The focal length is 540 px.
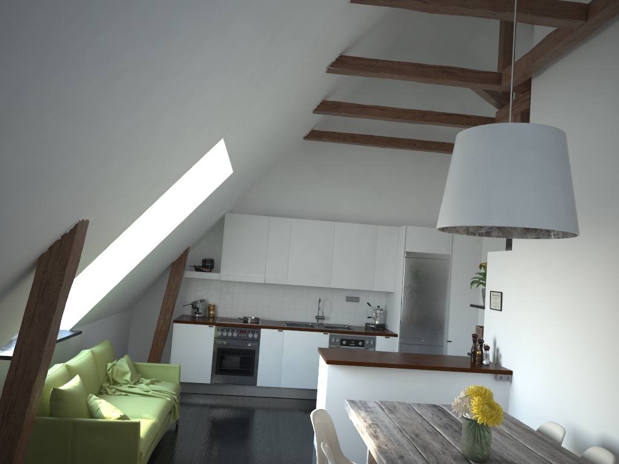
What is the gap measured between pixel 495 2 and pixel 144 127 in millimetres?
2503

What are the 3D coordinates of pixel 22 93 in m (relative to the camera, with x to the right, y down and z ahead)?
(-0.83, -0.40, 1.55)

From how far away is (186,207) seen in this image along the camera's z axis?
5.22m

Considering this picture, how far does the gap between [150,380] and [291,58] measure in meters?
3.35

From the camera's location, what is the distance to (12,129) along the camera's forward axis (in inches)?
65.3

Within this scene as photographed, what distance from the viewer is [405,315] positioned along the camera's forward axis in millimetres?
7062

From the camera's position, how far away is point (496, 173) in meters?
2.53

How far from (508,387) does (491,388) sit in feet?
0.52

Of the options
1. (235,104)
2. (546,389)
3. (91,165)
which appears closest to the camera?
(91,165)

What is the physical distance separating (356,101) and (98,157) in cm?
607

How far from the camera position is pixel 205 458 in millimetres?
4624

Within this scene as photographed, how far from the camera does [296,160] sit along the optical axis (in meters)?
7.85

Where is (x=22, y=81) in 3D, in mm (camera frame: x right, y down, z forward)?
(-807, -424, 1509)

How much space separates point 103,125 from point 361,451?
12.1ft

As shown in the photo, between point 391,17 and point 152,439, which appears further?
point 391,17

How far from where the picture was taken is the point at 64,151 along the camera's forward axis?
2057mm

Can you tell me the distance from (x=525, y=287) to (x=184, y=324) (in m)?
4.15

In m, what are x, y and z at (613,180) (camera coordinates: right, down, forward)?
(2.05, -0.35, 3.61)

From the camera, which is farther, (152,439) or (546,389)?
(546,389)

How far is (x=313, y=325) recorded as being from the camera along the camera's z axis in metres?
7.51

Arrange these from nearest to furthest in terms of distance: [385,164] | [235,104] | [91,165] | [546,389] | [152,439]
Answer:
1. [91,165]
2. [235,104]
3. [152,439]
4. [546,389]
5. [385,164]

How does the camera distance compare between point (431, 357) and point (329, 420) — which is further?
point (431, 357)

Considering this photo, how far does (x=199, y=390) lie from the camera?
22.5ft
